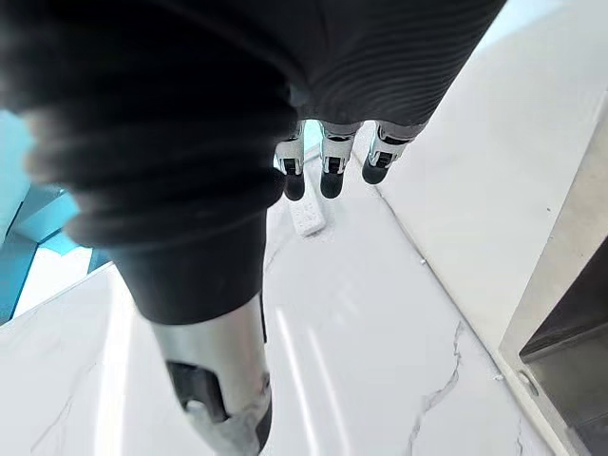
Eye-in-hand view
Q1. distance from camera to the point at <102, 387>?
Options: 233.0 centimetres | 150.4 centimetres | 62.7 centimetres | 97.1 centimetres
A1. 62.7 centimetres

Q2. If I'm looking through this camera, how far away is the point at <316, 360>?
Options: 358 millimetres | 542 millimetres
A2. 542 millimetres

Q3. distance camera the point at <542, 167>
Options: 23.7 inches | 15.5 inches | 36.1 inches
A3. 15.5 inches

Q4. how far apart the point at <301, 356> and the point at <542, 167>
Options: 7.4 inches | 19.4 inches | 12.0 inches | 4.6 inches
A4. 19.4 inches

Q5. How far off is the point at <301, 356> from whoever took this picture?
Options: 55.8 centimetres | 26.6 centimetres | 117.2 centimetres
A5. 55.8 centimetres

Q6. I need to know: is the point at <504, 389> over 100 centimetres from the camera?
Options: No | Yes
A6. No

